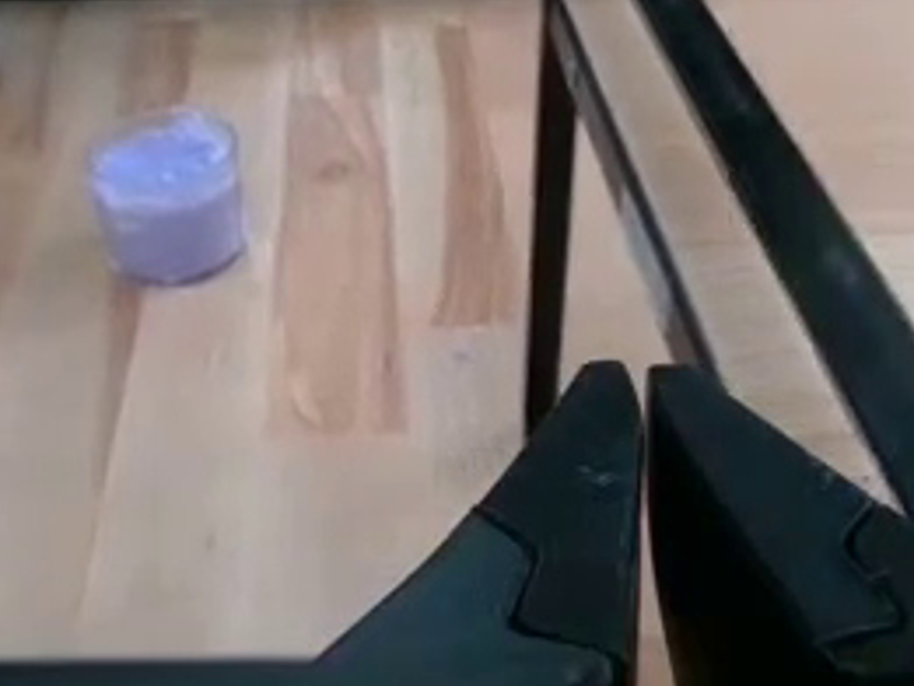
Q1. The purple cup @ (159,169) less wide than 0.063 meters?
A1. yes

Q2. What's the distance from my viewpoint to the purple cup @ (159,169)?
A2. I'd say 39.1 centimeters.

